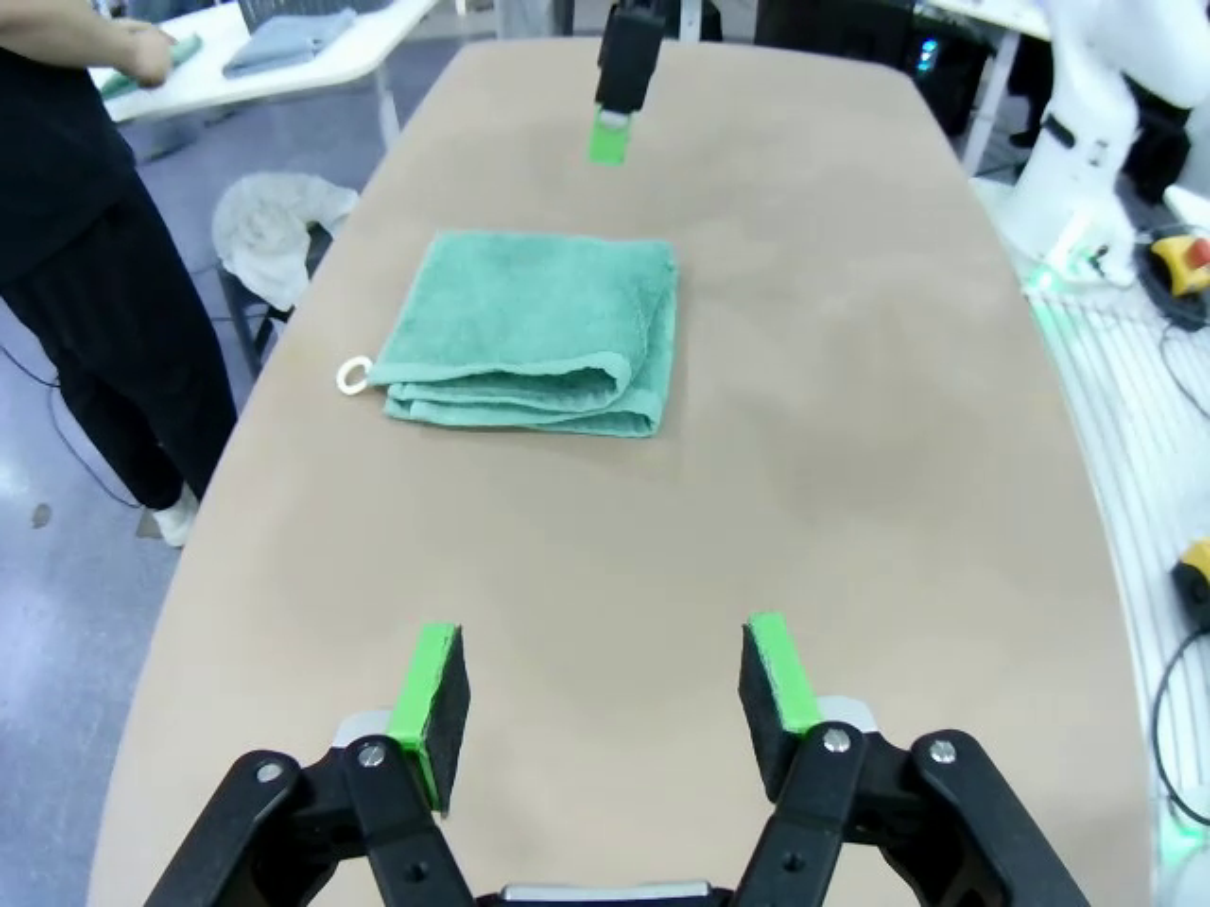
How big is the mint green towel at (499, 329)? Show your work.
Actual span ≈ 19.1 cm
Endpoints: (398, 324), (674, 340)
Span in the image = √((674 - 398)² + (340 - 324)²) = 276 px
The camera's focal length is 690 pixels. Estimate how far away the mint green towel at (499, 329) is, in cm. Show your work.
Depth = focal length · actual span / span in the image = 690 · 19.1 / 276 = 47.8 cm
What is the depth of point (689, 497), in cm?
39.3
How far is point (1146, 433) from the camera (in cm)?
59.2
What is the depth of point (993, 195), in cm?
79.0
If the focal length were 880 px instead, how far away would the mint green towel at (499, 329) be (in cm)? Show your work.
Depth = focal length · actual span / span in the image = 880 · 19.1 / 276 = 60.9 cm
